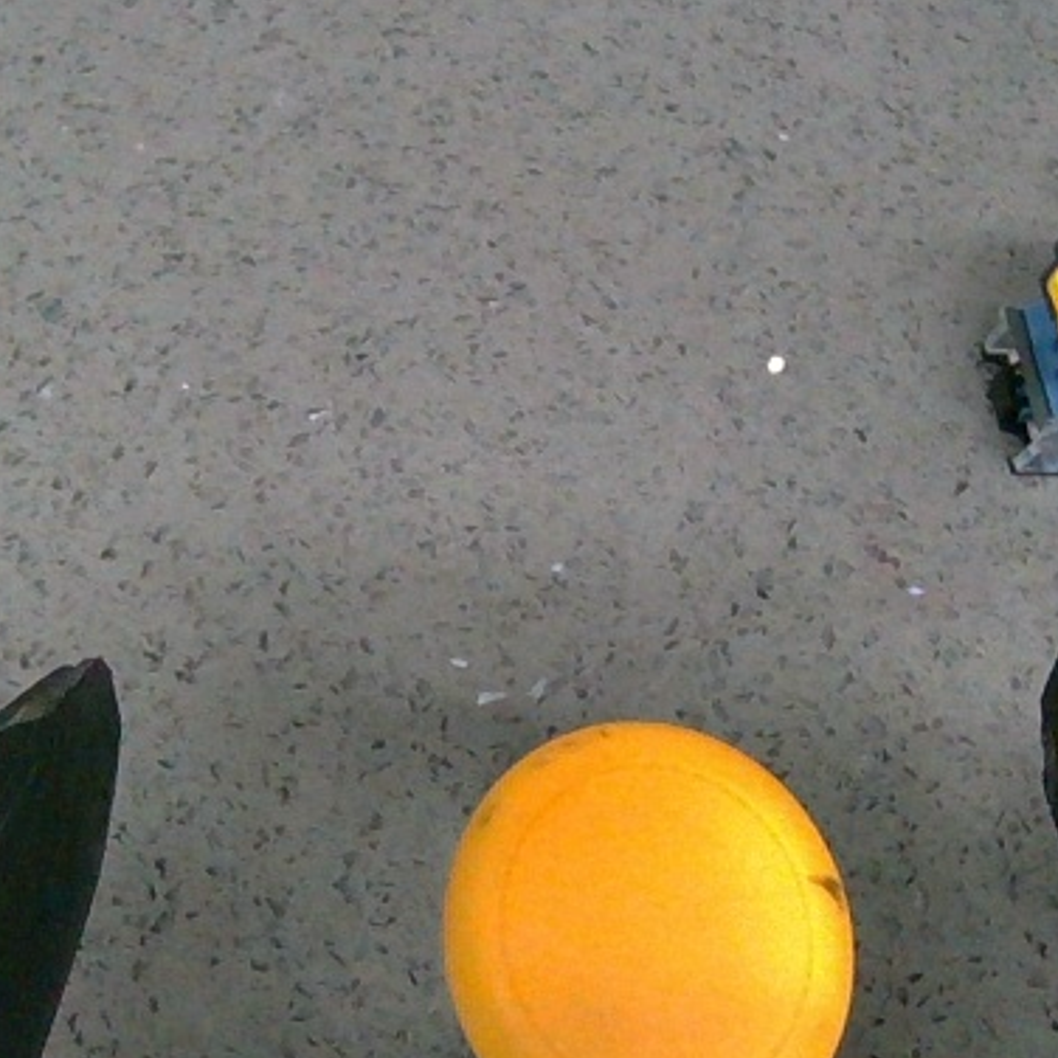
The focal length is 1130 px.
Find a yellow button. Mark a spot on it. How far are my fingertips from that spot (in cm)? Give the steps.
Where the fingertips would meet: pixel (556, 686), depth: about 10.2 cm
Yellow button: pixel (654, 913), depth: about 9.7 cm
Forward = object depth - fingertip depth = 9.7 - 10.2 = -0.5 cm
Right of the fingertips: about 0.8 cm
Down from the fingertips: about 1.9 cm
Straight-line distance = sqrt(forward^2 + right^2 + down^2) = sqrt((-0.5)^2 + 0.8^2 + 1.9^2) = 2.1 cm
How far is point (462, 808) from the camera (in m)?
0.177
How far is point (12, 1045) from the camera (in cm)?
8.2
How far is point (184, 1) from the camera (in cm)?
26.4
